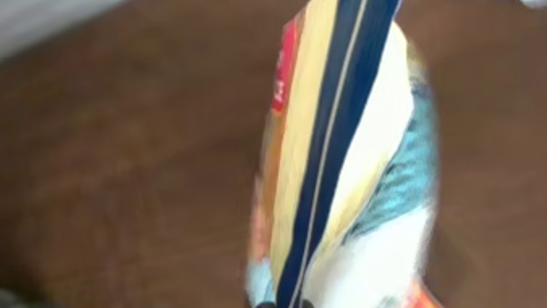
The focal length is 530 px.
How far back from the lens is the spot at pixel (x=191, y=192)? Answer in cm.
39.8 cm
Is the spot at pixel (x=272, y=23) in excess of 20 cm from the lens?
Yes
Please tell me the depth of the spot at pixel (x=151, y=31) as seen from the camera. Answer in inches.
17.4 in
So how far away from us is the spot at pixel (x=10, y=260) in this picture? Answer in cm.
46.8 cm
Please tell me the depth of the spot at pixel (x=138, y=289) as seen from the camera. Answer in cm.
40.5 cm
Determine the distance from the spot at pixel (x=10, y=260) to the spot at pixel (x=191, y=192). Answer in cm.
19.4 cm
